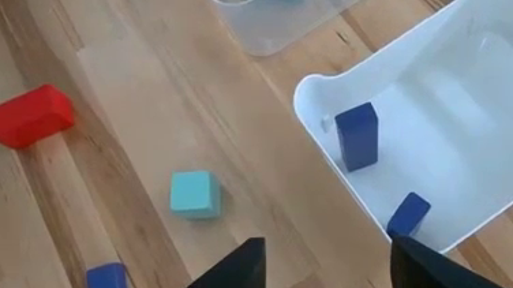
Input: Sweeping across the image from its right edge, which of the purple block near (358, 120) or the teal cube near (194, 198) would the gripper draw level with first?
Output: the purple block
Input: If the purple block near (358, 120) were exchanged with the teal cube near (194, 198), would the purple block near (358, 120) have to travel leftward in the camera's view?
Output: yes
Input: If I nudge the red block near (36, 115) horizontally to decrease its separation from the gripper, does it move right or left?
Output: right
